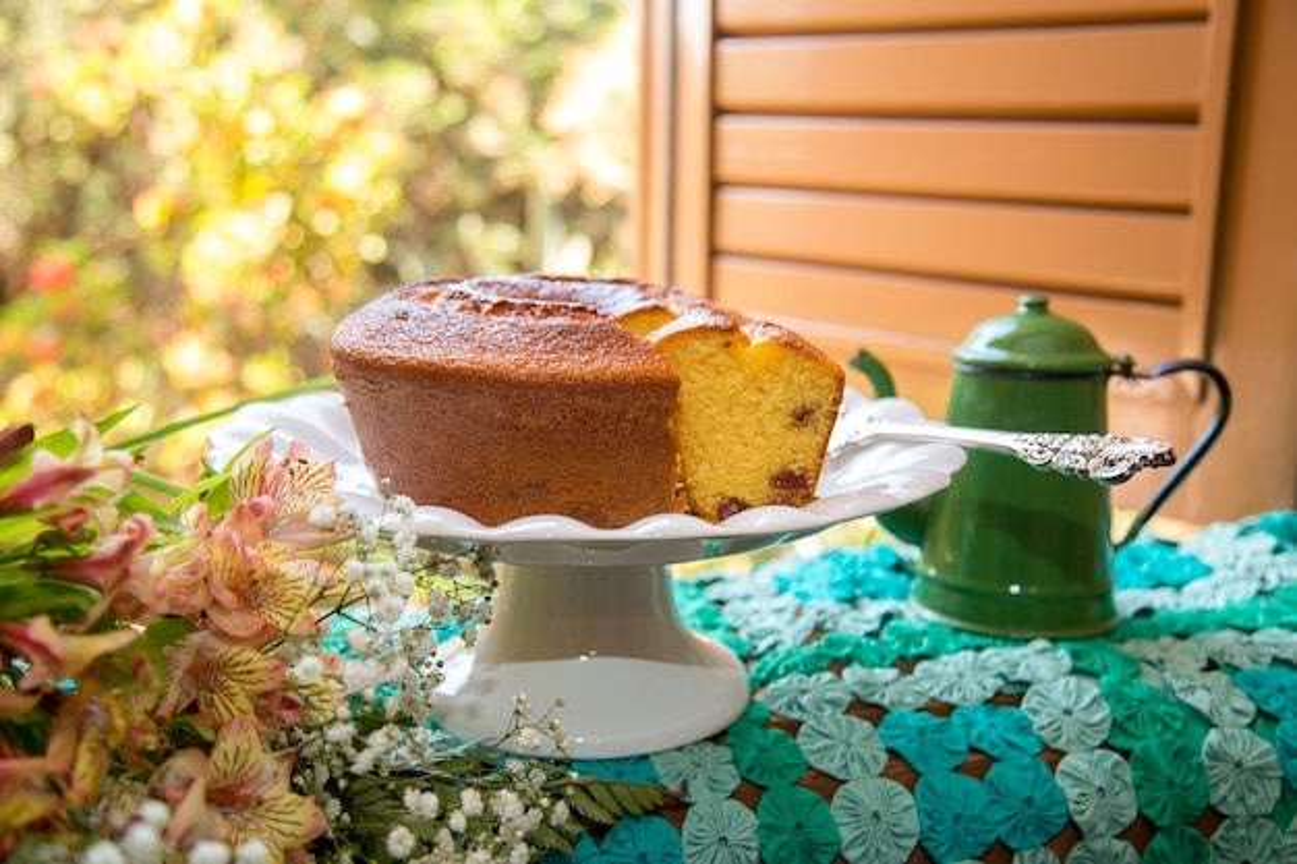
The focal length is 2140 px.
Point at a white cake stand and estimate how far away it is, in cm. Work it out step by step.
Position in the image: (610, 583)
Edges: (212, 458), (945, 483)
Size in the image = √((945 - 212)² + (483 - 458)²) = 733 px
Physical size ≈ 33.4 cm
Distance = focal length · physical size / size in the image = 2140 · 33.4 / 733 = 97.5 cm
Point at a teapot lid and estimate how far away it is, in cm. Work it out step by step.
Position in the image: (1032, 342)
Edges: (966, 338), (1111, 359)
Size in the image = √((1111 - 966)² + (359 - 338)²) = 147 px
Physical size ≈ 7.3 cm
Distance = focal length · physical size / size in the image = 2140 · 7.3 / 147 = 106.3 cm
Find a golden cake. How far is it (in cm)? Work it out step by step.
Position in the image: (581, 400)
Edges: (336, 376), (829, 421)
Size in the image = √((829 - 336)² + (421 - 376)²) = 495 px
Physical size ≈ 21.9 cm
Distance = focal length · physical size / size in the image = 2140 · 21.9 / 495 = 94.7 cm
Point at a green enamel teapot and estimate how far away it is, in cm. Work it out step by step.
Position in the image: (1014, 502)
Edges: (997, 635), (1068, 320)
Size in the image = √((1068 - 997)² + (635 - 320)²) = 323 px
Physical size ≈ 16.2 cm
Distance = focal length · physical size / size in the image = 2140 · 16.2 / 323 = 107.3 cm
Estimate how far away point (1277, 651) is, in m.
1.06
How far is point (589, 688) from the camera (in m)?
0.96
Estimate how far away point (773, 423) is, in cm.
95.8
